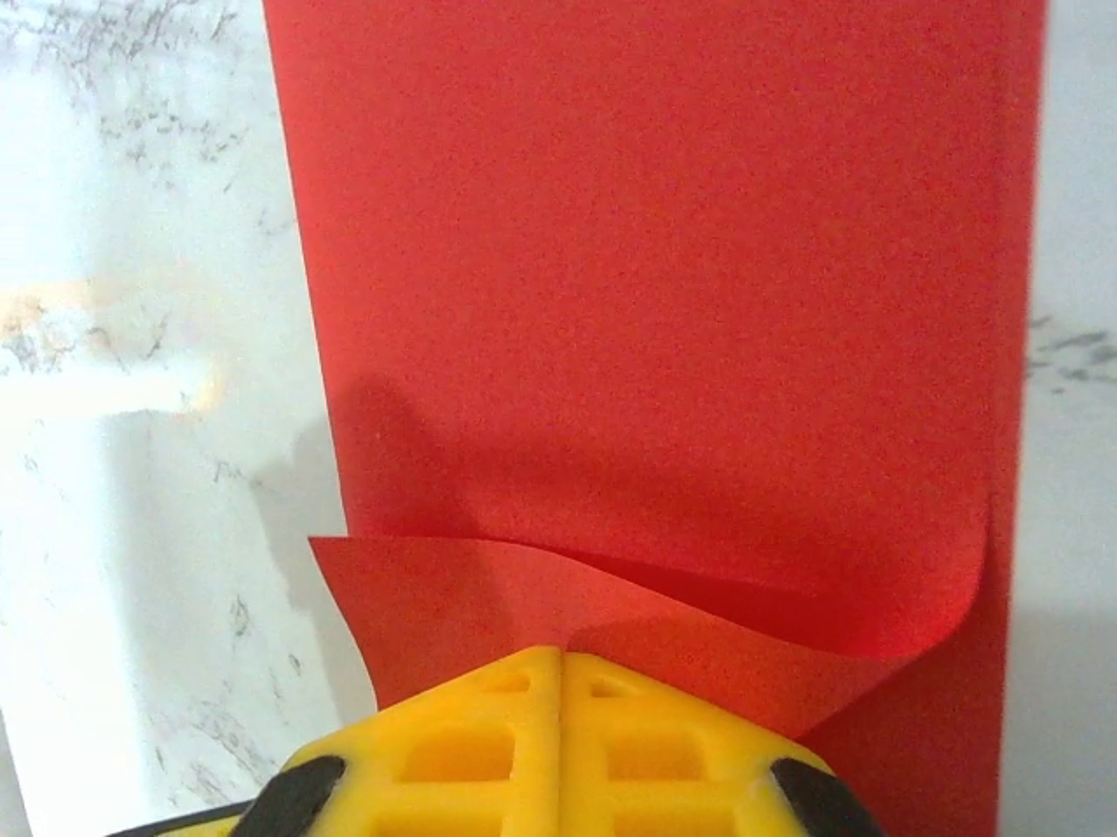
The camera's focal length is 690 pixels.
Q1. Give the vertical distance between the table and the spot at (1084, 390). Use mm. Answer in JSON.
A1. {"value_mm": 0}

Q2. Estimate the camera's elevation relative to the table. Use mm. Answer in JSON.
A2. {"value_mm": 64}

